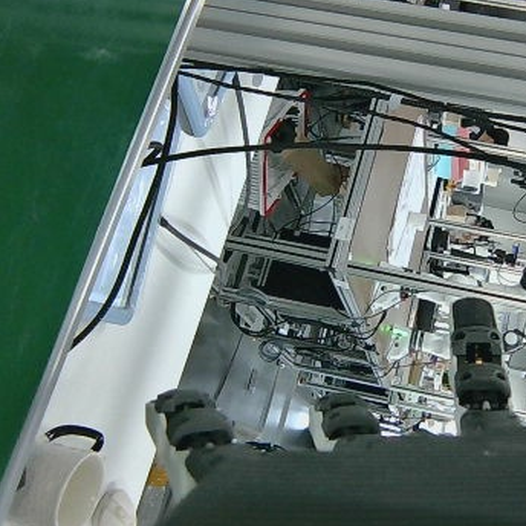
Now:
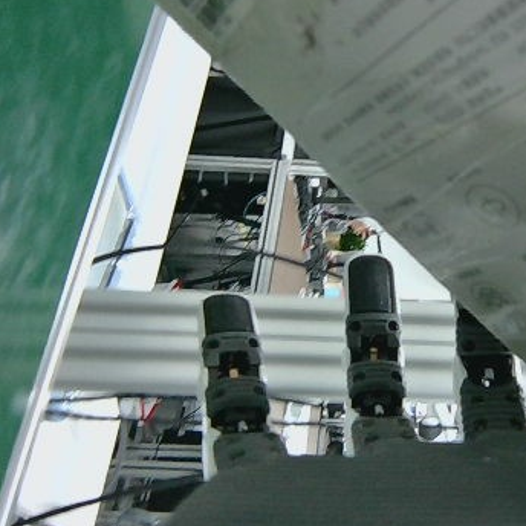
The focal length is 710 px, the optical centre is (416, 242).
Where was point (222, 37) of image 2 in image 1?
out of view
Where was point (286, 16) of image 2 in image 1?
out of view
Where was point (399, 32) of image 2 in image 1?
out of view
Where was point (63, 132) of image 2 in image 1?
out of view
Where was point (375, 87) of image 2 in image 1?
out of view
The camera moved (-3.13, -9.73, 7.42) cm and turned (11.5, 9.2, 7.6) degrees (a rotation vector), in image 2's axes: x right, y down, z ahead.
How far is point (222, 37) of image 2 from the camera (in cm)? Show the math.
In image 1: out of view, so can't triangulate
Depth by eye ≈ 11.9 cm
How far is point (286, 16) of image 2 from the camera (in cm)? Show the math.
In image 1: out of view, so can't triangulate
Depth by eye ≈ 11.1 cm
